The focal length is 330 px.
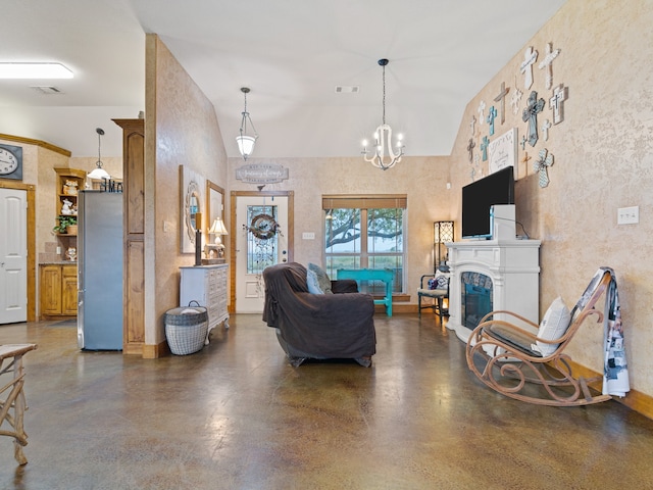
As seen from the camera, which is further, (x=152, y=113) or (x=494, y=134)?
(x=494, y=134)

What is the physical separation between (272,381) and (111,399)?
1.21 metres

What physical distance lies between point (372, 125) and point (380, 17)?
7.83 feet

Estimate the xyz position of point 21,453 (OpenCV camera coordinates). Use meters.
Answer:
(-1.60, 1.10, 1.76)

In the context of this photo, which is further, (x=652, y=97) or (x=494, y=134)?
(x=494, y=134)

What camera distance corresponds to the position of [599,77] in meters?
2.64

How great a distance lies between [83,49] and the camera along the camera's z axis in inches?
146

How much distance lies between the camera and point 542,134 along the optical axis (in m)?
3.36

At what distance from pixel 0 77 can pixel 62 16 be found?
1.82 m

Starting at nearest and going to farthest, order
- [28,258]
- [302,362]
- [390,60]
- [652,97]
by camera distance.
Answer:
[652,97], [302,362], [390,60], [28,258]

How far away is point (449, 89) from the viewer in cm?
476

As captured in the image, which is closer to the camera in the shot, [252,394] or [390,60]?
[252,394]

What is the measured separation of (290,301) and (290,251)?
9.14 feet

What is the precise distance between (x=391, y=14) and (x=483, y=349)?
347cm

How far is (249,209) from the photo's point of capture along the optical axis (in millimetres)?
5949

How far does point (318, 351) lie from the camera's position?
322 cm

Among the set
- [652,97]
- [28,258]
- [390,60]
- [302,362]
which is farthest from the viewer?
[28,258]

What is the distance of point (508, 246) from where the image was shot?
3.37 meters

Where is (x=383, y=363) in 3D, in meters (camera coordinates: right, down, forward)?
(0.56, 1.18, 3.32)

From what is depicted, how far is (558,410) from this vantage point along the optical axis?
2.32 meters

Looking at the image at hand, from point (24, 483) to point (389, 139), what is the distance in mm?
4154

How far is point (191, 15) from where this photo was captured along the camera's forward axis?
3152 mm

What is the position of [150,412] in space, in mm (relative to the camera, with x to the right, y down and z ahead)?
(-1218, 1162, 2312)
